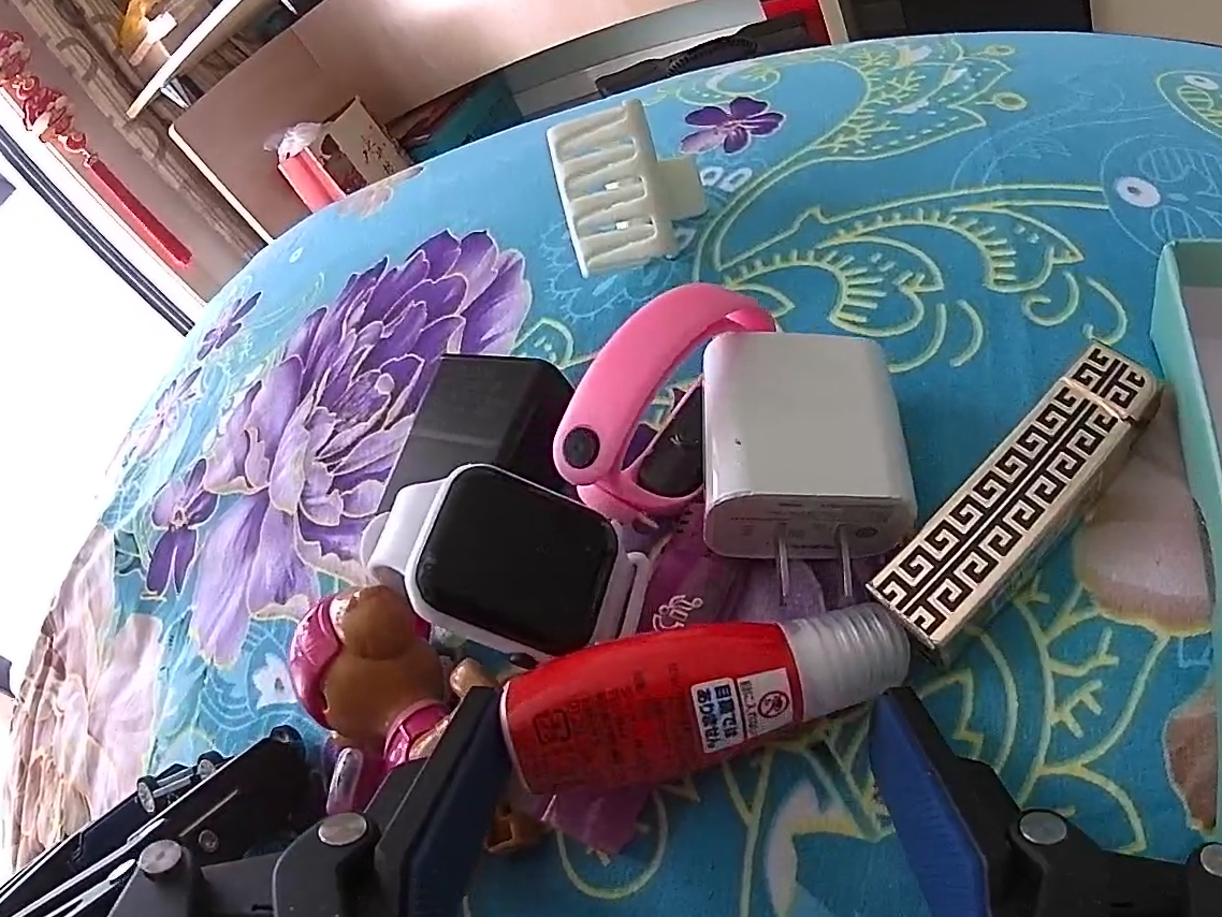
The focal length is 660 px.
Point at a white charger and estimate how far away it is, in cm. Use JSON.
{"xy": [805, 456], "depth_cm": 12.4}
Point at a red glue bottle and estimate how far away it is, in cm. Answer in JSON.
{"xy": [644, 709], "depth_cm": 10.9}
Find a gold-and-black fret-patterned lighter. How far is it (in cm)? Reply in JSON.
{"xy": [978, 549], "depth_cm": 11.5}
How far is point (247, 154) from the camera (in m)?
1.02
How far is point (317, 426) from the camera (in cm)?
24.4
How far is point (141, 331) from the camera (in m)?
1.17
